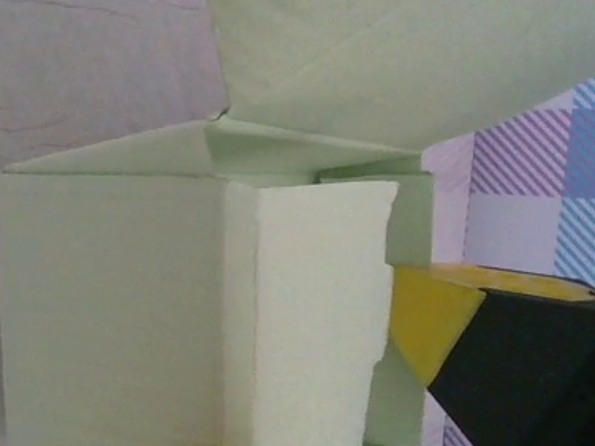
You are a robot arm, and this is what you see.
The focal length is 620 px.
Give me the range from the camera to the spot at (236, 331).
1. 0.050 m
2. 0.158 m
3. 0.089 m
3
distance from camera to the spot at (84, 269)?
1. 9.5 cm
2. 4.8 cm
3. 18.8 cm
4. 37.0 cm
1
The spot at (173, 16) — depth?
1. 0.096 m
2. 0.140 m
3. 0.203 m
3
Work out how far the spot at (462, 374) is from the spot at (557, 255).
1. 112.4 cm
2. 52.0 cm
2
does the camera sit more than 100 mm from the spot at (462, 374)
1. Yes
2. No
1
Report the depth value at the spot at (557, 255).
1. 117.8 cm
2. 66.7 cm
2
